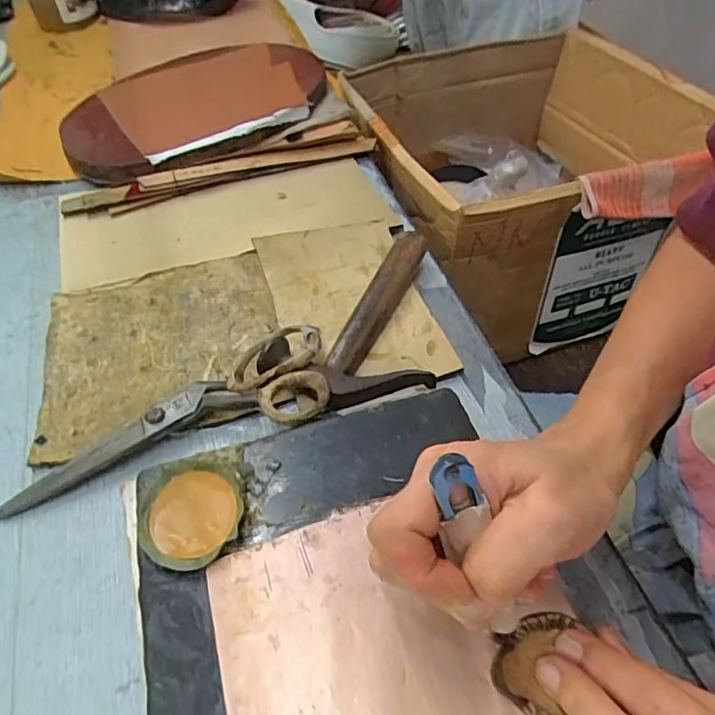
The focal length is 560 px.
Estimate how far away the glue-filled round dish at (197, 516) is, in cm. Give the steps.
Edge pixels: (190, 461), (190, 571)
Real size ~ 5.9 cm
Apparent size = 571 - 461 = 110 px
Distance from the camera = focal length * real size / apparent size = 560 * 5.9 / 110 = 30.0 cm
